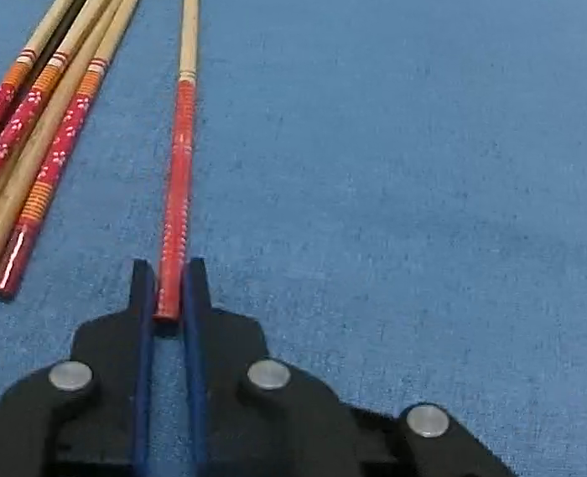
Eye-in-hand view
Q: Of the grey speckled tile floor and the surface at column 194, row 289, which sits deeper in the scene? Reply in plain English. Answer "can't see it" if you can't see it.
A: can't see it
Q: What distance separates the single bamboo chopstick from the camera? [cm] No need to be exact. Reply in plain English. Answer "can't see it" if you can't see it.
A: The depth of the single bamboo chopstick is 16 cm.
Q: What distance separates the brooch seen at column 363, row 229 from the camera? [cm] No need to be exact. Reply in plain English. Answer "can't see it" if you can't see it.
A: can't see it
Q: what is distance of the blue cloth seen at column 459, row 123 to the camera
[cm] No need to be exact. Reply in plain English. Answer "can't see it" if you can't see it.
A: The distance from the camera to the blue cloth seen at column 459, row 123 is 17 cm.
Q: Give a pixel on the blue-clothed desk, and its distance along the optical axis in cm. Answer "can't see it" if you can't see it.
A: column 417, row 106, 17 cm
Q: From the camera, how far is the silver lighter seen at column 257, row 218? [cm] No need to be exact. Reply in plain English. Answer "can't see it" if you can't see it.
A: can't see it
